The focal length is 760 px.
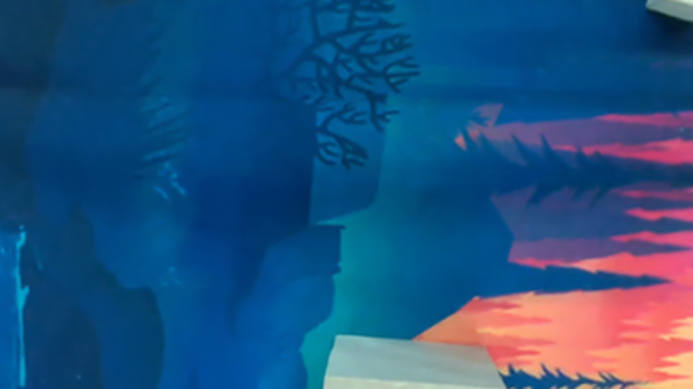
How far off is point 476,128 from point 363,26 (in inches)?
2.28

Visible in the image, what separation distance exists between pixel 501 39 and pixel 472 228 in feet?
0.240

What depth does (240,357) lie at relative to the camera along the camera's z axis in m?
0.301

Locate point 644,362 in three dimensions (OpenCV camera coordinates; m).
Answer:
(0.119, 0.067, 0.294)

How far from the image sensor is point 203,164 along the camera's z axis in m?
0.297

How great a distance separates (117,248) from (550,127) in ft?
0.567

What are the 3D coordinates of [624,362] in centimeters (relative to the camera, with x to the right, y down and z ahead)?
(11.1, 6.7, 29.5)

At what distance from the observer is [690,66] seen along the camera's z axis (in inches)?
11.32

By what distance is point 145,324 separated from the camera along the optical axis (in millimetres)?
302

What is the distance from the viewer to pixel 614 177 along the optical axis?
291 millimetres

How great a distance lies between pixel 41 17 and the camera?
297 millimetres

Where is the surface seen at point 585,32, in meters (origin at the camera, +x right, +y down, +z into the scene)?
(0.092, -0.062, 0.288)

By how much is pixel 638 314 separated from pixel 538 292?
4.1 centimetres

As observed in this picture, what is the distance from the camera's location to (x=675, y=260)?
292 millimetres

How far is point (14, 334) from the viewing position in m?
0.304

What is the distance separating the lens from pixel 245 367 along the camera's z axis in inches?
11.85

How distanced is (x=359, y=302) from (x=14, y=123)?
14.6cm

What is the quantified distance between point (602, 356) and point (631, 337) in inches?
0.54
